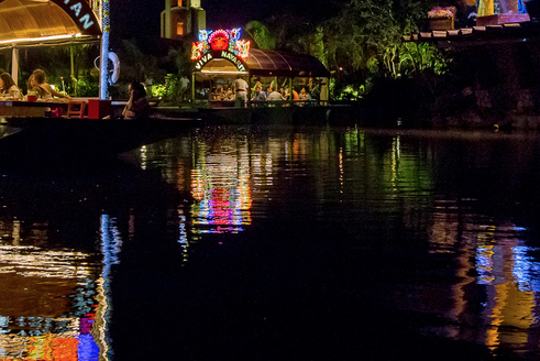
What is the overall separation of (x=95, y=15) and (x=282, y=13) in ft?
186

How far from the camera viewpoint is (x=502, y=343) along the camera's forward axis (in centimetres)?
468

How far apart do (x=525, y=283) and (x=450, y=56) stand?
1151 inches

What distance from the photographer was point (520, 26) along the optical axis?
27.2 meters

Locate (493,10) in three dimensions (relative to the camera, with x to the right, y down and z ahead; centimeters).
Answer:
(754, -574, 3095)

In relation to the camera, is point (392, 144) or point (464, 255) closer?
point (464, 255)

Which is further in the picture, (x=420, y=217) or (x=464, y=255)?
(x=420, y=217)

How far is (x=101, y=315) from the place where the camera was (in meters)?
5.24

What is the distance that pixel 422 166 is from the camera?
609 inches

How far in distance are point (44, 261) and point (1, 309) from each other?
1498 mm

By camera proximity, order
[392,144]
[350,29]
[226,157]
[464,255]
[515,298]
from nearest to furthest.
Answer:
1. [515,298]
2. [464,255]
3. [226,157]
4. [392,144]
5. [350,29]

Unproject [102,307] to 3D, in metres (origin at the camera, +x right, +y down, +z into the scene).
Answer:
(-0.98, 0.74, 5.42)

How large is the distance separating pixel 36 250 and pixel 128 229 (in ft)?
4.18

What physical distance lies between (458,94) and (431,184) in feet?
65.6

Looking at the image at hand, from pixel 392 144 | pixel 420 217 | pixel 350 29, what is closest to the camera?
pixel 420 217

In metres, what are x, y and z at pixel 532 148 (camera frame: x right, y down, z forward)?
(5.61, -0.69, 19.68)

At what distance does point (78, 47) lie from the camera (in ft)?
68.1

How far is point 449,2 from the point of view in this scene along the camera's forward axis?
1861 inches

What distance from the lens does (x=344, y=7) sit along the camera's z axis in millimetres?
55848

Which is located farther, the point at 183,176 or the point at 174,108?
the point at 174,108

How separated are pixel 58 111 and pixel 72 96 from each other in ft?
8.98

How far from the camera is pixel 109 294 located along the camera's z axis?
5.79 meters

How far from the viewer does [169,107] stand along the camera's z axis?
146 ft
